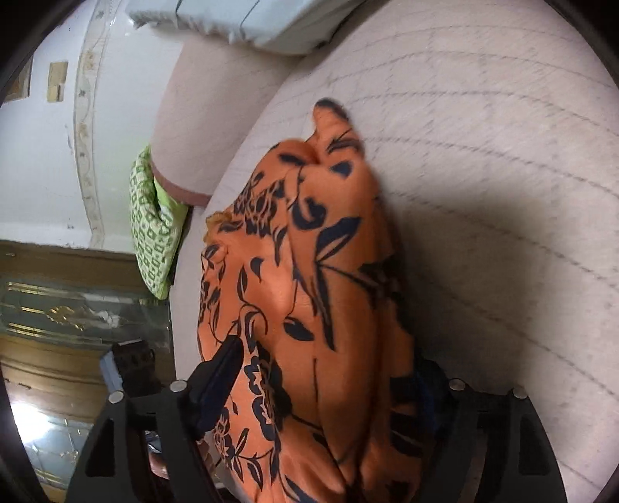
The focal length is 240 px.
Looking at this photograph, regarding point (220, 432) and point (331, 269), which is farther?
point (220, 432)

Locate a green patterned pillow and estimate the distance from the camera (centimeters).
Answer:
(155, 224), 54.6 centimeters

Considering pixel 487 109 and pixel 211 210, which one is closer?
pixel 487 109

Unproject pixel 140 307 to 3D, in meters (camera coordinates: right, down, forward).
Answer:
(-0.996, 0.197, 1.106)

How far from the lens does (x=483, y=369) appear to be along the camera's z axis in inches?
2.80

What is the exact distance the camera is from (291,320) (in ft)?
0.339

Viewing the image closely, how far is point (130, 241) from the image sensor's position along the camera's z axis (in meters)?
1.133

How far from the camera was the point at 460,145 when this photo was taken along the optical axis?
85 mm

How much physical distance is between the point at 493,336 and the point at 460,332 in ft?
0.048

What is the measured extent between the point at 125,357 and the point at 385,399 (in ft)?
0.876

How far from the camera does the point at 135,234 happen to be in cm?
62.2

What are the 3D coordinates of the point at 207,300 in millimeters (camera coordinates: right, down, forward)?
(-99, 25, 208)

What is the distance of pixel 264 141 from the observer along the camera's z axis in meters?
0.271

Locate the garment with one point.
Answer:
(329, 290)

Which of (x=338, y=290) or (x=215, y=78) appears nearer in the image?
(x=338, y=290)

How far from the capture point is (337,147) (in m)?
0.129

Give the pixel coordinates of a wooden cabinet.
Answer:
(70, 310)

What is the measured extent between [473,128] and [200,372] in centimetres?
16.0

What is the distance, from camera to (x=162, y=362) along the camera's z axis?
3.524 feet

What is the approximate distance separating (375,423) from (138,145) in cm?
100.7
